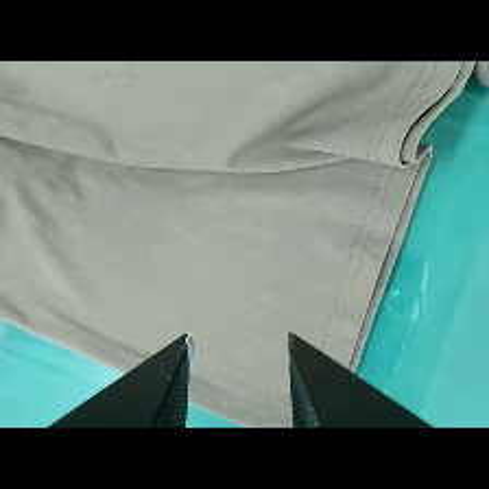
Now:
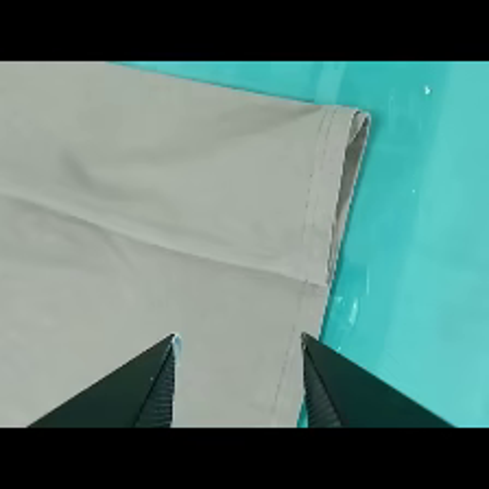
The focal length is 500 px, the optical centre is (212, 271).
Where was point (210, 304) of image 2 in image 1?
[314, 263]
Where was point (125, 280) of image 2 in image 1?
[215, 228]
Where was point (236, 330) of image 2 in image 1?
[342, 296]
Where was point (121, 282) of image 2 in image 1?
[210, 230]
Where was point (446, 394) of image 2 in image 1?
out of view
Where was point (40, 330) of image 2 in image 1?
[115, 277]
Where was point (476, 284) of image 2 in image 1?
out of view
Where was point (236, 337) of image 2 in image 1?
[341, 304]
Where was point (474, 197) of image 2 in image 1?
out of view
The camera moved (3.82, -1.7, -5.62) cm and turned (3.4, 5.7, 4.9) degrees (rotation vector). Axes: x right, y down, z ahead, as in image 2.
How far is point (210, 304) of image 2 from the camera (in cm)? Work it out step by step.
In image 1: (314, 263)
Lens distortion: small
Corrected for the turn = (314, 263) rotated by (-3.4, -5.7, -4.9) degrees = (263, 286)
Parallax in x = 263 − 210 = 53 px
Pixels from centre = 263 − 212 = 51 px
Depth = (focal length × move right − pixels from centre × move ahead) ÷ parallax = (500 × 3.82 − 51 × (-5.62)) ÷ 53 = (1910 − (-286.62)) ÷ 53 = 2196.62 ÷ 53 = 41.4 cm
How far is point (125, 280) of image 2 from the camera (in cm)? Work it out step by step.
In image 1: (215, 228)
Lens distortion: small
Corrected for the turn = (215, 228) rotated by (-3.4, -5.7, -4.9) degrees = (163, 260)
Parallax in x = 163 − 125 = 38 px
Pixels from centre = 163 − 212 = -49 px
Depth = (focal length × move right − pixels from centre × move ahead) ÷ parallax = (500 × 3.82 − (-49) × (-5.62)) ÷ 38 = (1910 − 275.38) ÷ 38 = 1634.62 ÷ 38 = 43.0 cm
